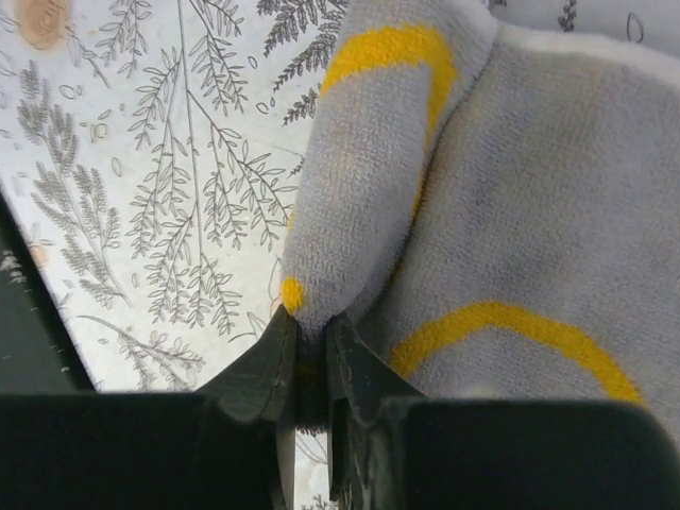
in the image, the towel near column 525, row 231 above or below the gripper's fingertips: above
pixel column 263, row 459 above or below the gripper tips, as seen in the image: below
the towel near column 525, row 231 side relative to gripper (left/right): right
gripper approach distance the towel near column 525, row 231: 9 millimetres
